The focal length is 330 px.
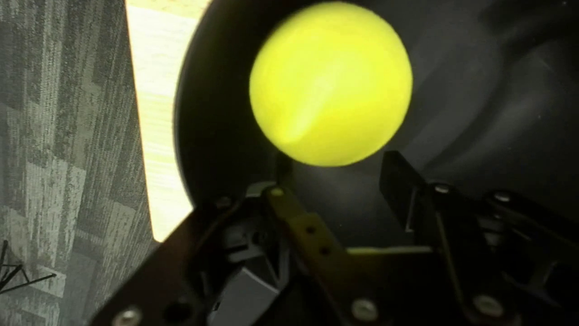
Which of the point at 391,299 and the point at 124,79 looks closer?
the point at 391,299

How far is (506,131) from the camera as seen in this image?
0.498ft

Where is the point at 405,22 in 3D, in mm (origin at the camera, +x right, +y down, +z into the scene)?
(47, -58, 136)

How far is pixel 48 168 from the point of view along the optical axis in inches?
56.15

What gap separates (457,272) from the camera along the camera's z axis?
76mm

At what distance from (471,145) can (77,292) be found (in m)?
2.378

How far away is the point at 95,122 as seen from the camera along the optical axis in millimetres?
1244

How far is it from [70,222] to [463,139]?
1.863m

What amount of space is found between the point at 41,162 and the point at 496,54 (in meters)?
1.719

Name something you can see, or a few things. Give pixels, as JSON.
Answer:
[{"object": "bowl", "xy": [212, 117]}, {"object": "ball", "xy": [330, 86]}]

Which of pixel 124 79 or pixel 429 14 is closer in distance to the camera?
pixel 429 14

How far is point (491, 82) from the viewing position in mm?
142

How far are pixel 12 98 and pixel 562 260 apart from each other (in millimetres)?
1637

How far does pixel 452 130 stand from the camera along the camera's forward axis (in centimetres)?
15.7

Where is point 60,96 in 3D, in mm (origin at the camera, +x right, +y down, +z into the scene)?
(-840, -250, 1212)

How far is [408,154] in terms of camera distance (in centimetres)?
16.9

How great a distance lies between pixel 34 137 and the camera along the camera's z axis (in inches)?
53.01

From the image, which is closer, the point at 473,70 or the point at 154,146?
the point at 473,70
